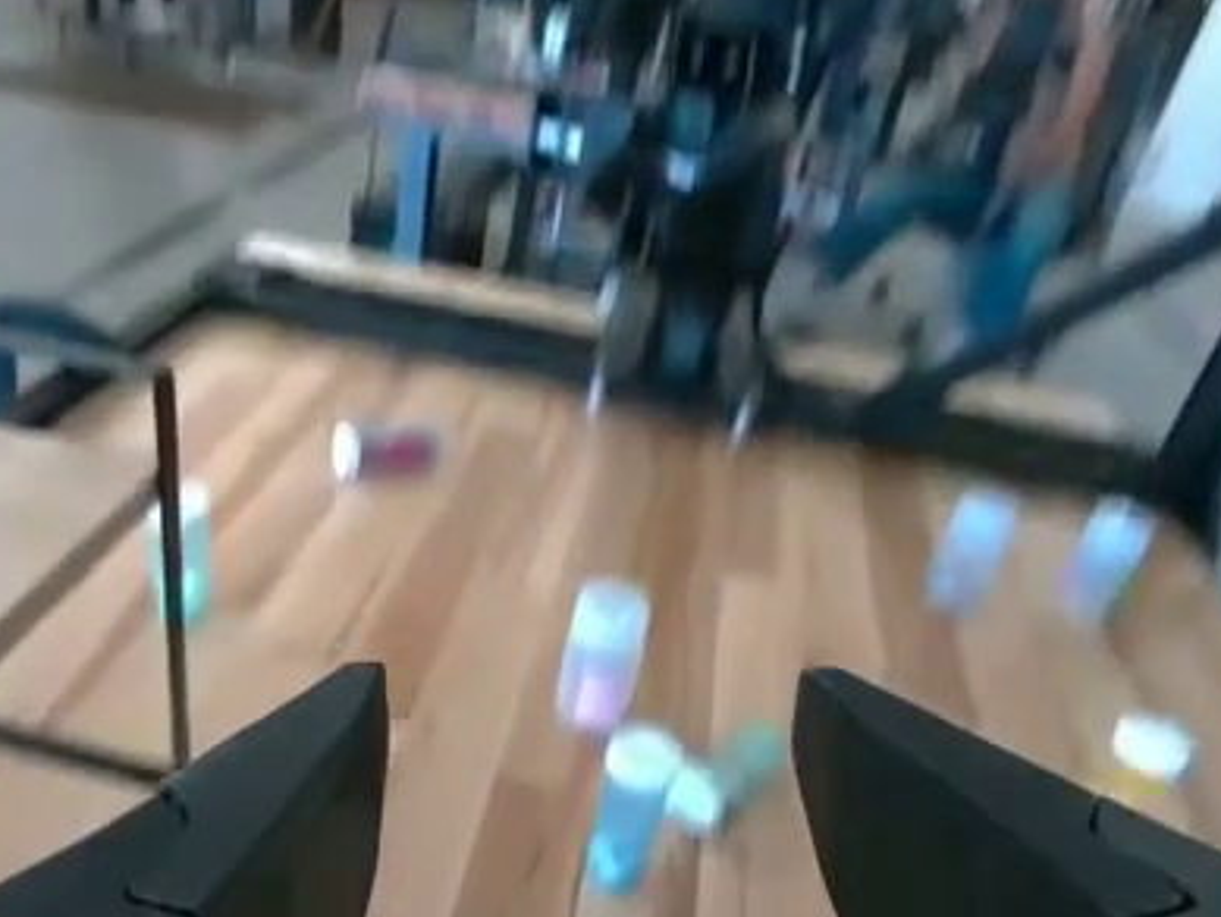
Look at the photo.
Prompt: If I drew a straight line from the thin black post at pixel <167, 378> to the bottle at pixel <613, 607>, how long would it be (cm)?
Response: Around 21.0 cm.

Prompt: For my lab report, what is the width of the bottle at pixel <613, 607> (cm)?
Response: roughly 3.2 cm

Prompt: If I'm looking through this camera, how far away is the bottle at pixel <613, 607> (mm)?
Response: Roughly 436 mm.

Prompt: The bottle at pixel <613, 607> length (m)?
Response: 0.069 m end to end.

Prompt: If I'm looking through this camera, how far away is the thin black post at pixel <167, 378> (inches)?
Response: I'd estimate 12.1 in.

